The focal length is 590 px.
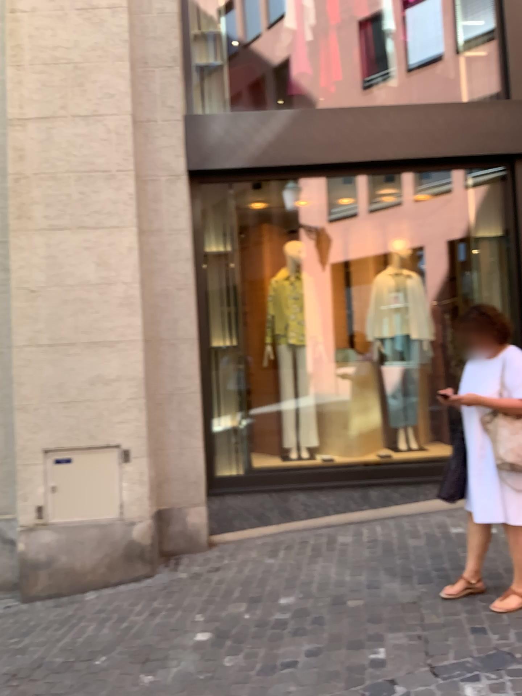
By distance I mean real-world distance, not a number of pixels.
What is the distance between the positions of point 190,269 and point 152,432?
131 cm

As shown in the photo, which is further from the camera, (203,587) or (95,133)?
(95,133)

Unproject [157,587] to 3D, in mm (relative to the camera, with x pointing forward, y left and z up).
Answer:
(3980, 706, -1632)

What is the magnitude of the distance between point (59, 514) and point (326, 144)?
3.56 metres

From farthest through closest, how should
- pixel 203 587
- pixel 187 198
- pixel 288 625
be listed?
pixel 187 198 → pixel 203 587 → pixel 288 625

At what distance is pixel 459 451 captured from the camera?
10.8 feet

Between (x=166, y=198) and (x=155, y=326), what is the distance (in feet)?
3.30

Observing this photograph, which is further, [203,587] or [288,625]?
[203,587]

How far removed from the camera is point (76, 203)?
175 inches

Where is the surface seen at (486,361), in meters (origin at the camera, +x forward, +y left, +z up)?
(3.03, -1.16, -0.08)

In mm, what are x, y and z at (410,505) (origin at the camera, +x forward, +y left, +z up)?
(4828, -1218, -1311)

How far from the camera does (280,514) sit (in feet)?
15.6

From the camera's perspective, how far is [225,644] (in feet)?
10.2

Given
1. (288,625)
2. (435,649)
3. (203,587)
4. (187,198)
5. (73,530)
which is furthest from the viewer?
(187,198)

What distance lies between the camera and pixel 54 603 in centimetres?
404

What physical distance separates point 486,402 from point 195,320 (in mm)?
2412

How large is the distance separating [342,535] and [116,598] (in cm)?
167

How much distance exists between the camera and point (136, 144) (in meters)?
4.54

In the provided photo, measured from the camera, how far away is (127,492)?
4301 millimetres

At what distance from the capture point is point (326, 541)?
4371 millimetres

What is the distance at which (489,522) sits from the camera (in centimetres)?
292

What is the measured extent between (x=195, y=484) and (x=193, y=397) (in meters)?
0.69

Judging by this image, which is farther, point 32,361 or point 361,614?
point 32,361
